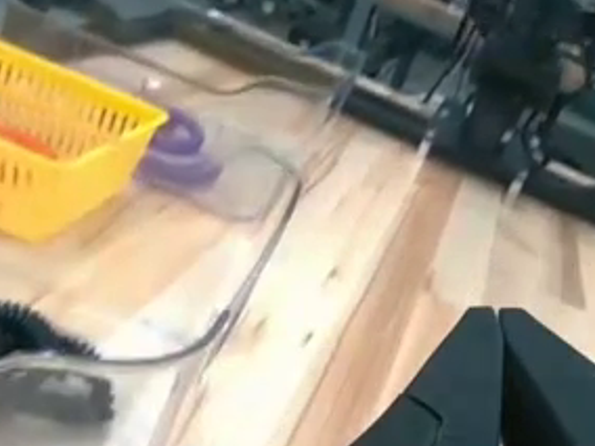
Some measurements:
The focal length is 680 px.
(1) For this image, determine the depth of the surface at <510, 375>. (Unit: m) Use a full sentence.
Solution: The distance between the lens and the surface at <510, 375> is 0.082 m.
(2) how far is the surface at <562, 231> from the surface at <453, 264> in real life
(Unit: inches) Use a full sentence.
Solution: The distance from the surface at <453, 264> to the surface at <562, 231> is 8.1 in.
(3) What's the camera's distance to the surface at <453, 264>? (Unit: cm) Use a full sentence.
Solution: The camera sees the surface at <453, 264> at a depth of 52.1 cm.
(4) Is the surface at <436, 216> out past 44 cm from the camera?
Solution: yes
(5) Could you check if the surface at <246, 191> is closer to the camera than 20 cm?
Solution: no
